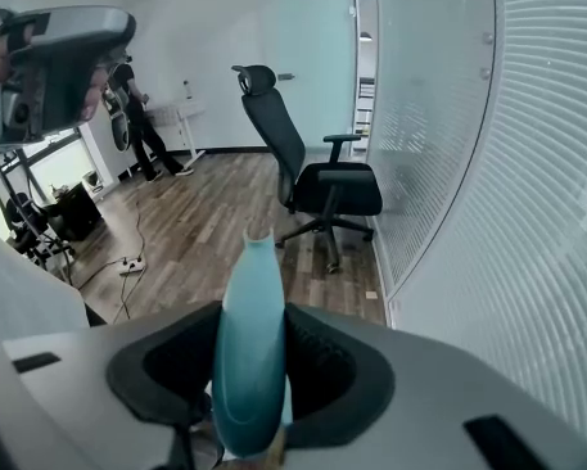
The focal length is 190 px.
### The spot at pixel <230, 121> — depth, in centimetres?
approx. 234 centimetres

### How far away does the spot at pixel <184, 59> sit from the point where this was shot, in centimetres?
approx. 167 centimetres

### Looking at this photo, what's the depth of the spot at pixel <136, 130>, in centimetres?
approx. 161 centimetres

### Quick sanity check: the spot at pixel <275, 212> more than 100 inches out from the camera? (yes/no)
no

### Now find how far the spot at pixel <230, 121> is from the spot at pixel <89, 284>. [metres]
approx. 2.57 metres

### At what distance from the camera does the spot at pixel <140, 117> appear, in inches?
approx. 61 inches

